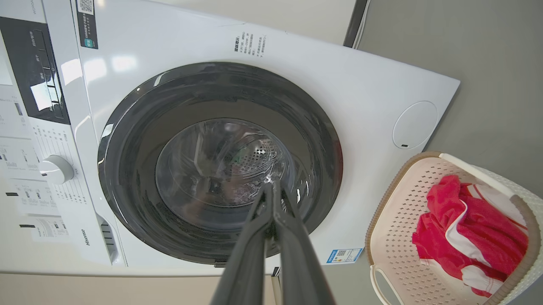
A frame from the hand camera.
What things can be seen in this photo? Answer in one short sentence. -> There is a front-loading washing machine, a laundry basket with red and white cloth in it, and the gripper.
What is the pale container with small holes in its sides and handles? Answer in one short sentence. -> It is a laundry basket.
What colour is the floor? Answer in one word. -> Grey
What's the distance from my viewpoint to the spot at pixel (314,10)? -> Roughly 83.9cm.
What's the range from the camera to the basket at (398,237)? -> Roughly 51.5cm.
